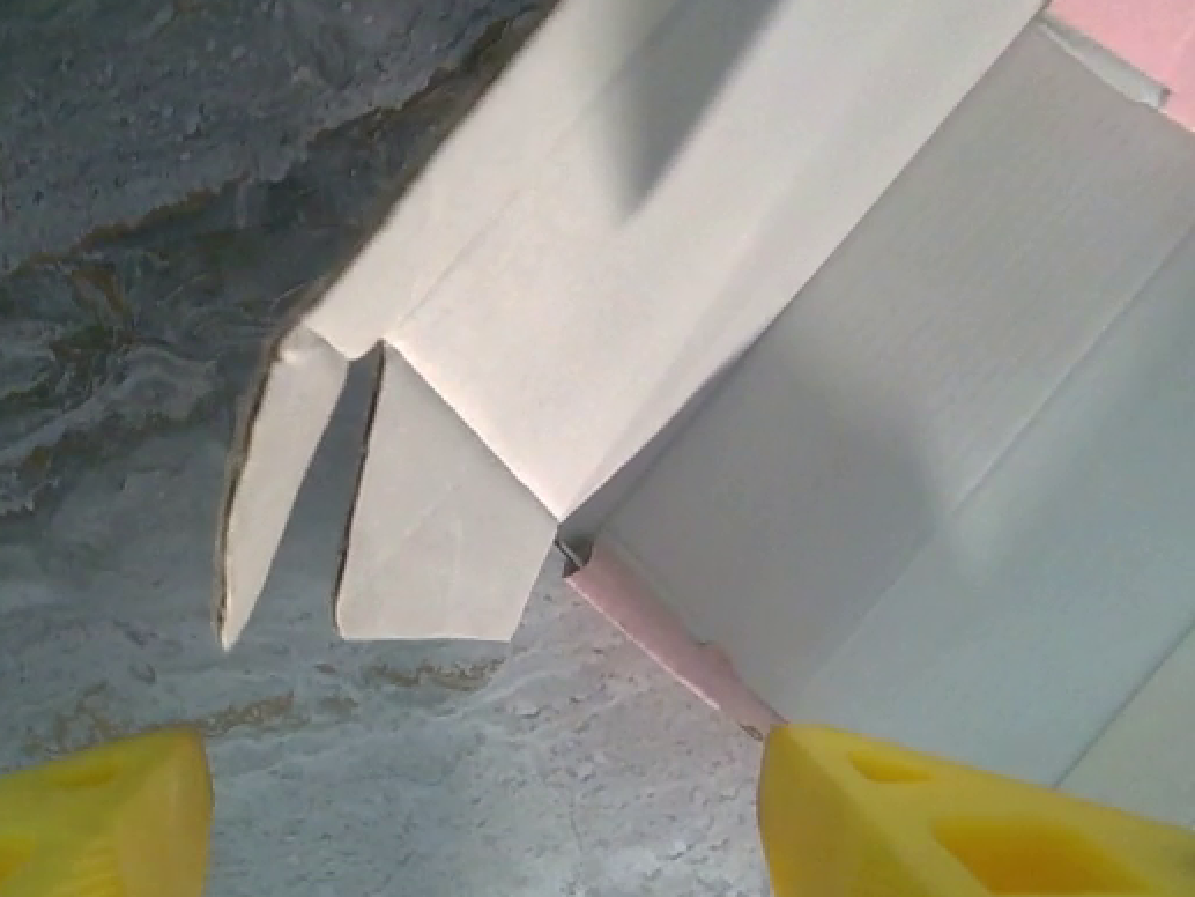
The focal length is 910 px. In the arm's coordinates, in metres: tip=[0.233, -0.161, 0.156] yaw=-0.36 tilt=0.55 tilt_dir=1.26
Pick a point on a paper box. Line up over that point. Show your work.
Paper box: at (900, 505)
Spot straight below the gripper: (495, 629)
Offset right in the picture: about 0.104 m
Offset up in the picture: about 0.031 m
Picture right, in the arm's axes = (cos(yaw), sin(yaw)) = (cos(-0.36), sin(-0.36)) = (0.936, -0.352)
Picture up, in the arm's axes = (-sin(yaw), cos(yaw)) = (0.352, 0.936)
Move = offset right * picture right + offset up * picture up = 0.104 * (0.936, -0.352) + 0.031 * (0.352, 0.936) = (0.108, -0.008) m
New position = tip + move = (0.233, -0.161) + (0.108, -0.008) = (0.341, -0.169) m
Length of the move = sqrt(0.108^2 + (-0.008)^2) = 0.108 m
Already lined up (within 0.02 m)? 0.108 >= 0.02, so no
